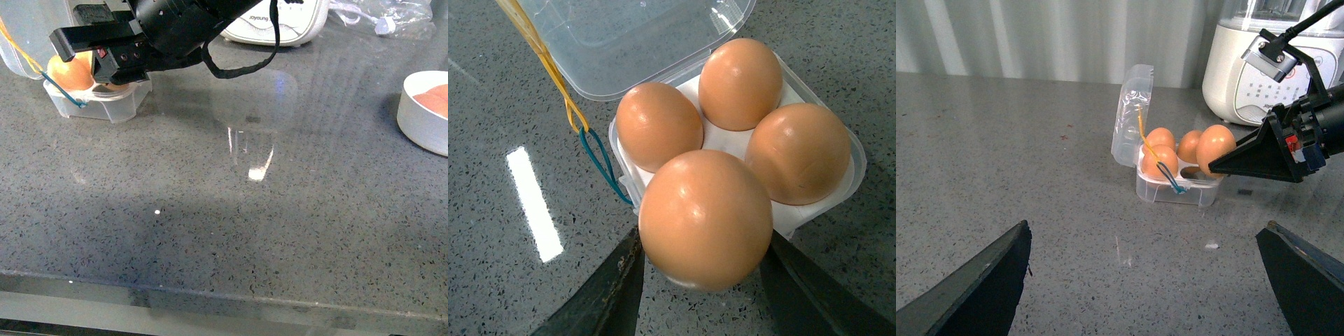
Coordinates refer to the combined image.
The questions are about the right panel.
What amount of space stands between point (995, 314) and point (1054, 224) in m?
0.219

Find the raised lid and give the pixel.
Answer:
[1130,112]

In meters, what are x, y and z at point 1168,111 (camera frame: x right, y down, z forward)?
(0.104, -0.131, 0.596)

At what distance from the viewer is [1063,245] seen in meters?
0.269

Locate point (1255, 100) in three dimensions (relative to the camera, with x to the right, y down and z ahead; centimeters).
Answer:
(23.5, -12.4, 48.1)

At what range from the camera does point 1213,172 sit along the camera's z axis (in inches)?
11.70

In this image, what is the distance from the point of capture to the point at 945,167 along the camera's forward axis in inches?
14.60

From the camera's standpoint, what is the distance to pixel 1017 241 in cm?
8.7

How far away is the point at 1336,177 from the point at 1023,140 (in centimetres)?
47.4

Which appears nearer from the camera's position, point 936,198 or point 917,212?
point 917,212

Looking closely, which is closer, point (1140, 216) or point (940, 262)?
point (940, 262)

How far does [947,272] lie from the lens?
23.8 centimetres

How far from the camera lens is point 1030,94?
0.646 metres

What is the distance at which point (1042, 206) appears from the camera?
1.038 ft

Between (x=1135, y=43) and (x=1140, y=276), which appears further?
(x=1135, y=43)

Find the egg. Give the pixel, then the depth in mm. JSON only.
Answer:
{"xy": [1216, 150], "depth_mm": 291}

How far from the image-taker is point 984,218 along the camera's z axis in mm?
294

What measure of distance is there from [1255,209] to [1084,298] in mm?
226

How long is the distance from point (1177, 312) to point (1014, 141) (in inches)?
13.66
